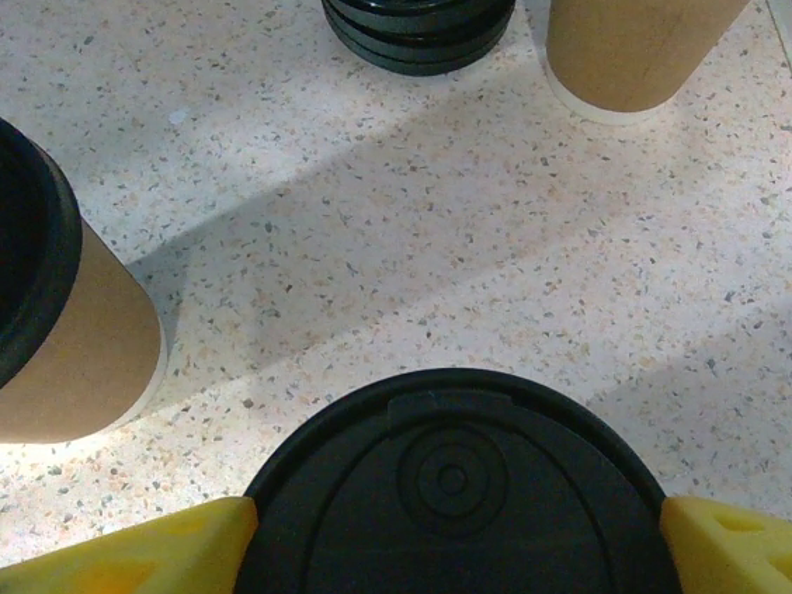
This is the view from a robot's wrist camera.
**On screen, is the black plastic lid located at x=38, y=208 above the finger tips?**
Yes

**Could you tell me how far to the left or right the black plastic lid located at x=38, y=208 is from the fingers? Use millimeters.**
Left: 100 millimeters

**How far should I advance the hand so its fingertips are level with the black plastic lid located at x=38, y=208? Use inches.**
2.3 inches

